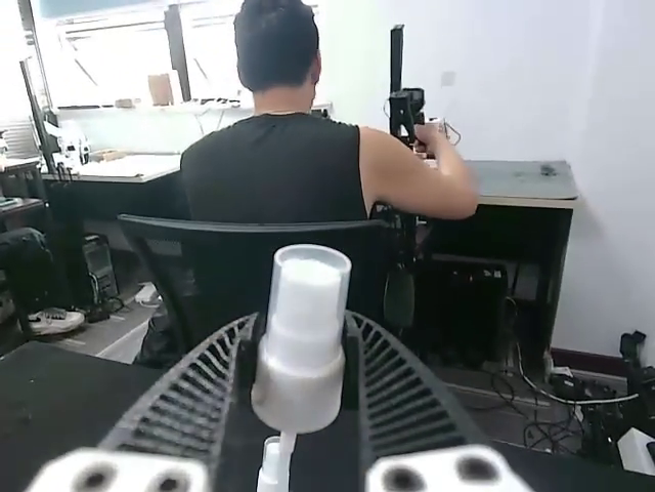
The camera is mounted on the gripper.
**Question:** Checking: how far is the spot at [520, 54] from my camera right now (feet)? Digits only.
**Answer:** 4.8

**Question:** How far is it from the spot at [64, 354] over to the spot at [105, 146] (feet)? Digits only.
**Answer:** 6.1

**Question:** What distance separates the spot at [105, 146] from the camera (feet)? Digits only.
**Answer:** 7.6

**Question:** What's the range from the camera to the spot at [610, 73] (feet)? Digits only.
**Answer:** 4.4

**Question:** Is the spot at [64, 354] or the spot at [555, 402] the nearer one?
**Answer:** spot at [64, 354]

